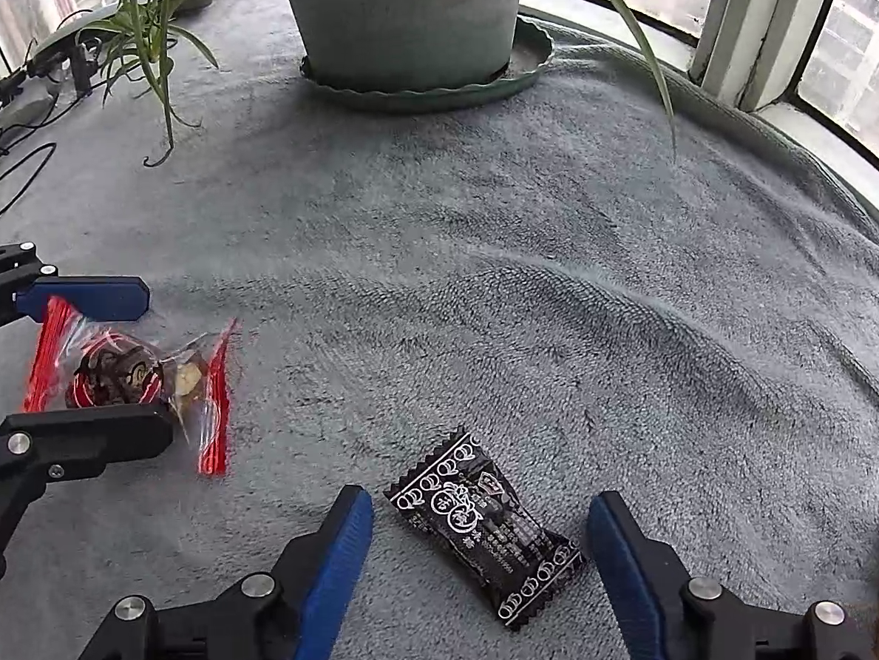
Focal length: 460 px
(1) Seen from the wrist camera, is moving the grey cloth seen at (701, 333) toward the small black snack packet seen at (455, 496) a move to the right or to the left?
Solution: left
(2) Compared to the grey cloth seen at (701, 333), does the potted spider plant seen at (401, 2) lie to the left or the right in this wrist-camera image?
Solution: left
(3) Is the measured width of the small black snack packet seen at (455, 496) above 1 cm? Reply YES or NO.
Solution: YES
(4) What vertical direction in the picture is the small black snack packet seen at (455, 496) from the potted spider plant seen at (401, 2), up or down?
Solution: down
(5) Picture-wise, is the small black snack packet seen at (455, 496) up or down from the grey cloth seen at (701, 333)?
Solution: down
